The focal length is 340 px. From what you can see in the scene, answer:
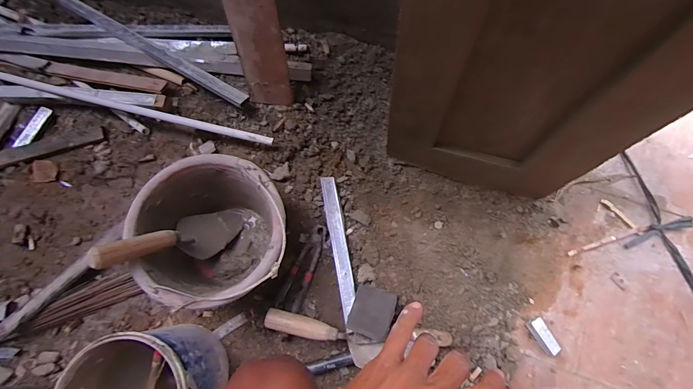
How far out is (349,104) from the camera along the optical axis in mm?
790

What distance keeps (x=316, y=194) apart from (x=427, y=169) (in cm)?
25.5

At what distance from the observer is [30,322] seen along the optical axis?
2.088 ft

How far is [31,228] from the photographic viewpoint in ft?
2.334

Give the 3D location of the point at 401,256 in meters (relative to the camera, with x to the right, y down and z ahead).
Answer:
(0.108, 0.121, 0.670)

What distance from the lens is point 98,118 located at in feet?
2.572

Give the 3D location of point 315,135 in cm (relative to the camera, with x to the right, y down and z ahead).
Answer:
(-6.6, -12.8, 73.7)

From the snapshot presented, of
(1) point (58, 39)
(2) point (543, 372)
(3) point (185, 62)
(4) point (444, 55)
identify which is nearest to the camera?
(4) point (444, 55)

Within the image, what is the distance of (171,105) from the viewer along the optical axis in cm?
77.2

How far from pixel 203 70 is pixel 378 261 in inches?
21.46

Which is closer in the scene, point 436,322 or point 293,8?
point 436,322

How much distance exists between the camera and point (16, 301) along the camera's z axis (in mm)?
664

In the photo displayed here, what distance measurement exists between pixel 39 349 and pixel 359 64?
2.853ft

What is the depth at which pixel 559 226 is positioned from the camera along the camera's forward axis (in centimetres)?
74.5

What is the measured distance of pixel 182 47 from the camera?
800 mm

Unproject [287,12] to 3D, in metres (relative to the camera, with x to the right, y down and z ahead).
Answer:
(-0.126, -0.388, 0.725)

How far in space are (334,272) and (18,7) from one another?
114.8cm

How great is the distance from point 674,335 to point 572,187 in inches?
13.17

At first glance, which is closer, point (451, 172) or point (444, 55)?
point (444, 55)

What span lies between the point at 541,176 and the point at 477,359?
1.208 feet

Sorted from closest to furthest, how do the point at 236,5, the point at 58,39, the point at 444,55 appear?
the point at 444,55 → the point at 236,5 → the point at 58,39

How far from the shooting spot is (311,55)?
812mm

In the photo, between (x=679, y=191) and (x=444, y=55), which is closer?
(x=444, y=55)
